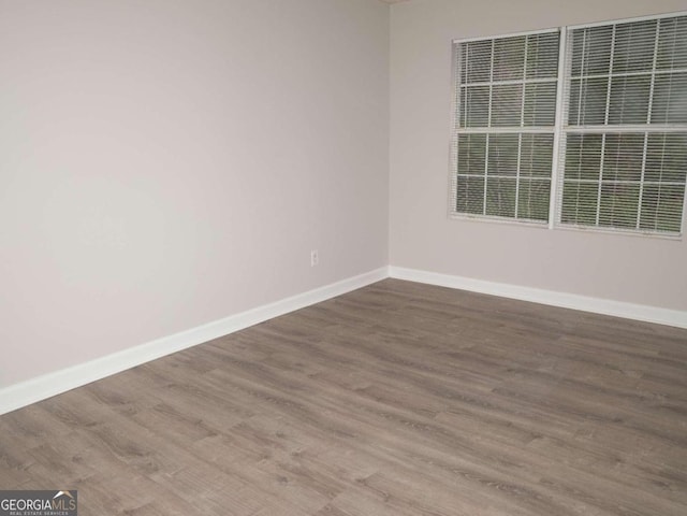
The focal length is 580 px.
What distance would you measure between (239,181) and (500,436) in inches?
88.9

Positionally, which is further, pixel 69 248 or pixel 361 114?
pixel 361 114

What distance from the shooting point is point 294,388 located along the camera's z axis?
298 centimetres

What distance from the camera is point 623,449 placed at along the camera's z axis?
2385 mm

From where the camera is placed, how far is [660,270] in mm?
3920

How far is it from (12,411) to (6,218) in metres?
0.92

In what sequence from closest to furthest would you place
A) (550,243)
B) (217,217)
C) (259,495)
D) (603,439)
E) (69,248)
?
(259,495)
(603,439)
(69,248)
(217,217)
(550,243)

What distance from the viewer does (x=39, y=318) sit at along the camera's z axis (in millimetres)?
2848

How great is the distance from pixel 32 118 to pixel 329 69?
2260mm

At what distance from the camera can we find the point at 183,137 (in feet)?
11.1

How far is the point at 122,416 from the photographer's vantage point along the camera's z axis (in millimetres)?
2691

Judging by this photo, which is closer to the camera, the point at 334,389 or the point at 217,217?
the point at 334,389

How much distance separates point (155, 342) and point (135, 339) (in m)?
0.13

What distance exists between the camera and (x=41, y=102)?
273 cm

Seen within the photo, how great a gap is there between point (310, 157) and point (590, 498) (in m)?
2.97

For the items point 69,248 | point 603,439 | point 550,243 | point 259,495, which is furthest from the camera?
point 550,243

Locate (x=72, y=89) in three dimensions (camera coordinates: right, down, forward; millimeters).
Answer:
(-1334, -827, 2836)

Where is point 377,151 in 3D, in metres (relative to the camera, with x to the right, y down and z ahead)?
(0.29, -0.92, 4.97)

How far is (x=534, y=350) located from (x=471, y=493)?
1.57 metres

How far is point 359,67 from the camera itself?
4.64 m

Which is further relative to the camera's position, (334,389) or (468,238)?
(468,238)

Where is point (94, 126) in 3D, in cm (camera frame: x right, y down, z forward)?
(-127, -67, 295)

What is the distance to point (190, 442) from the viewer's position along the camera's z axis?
2457 millimetres
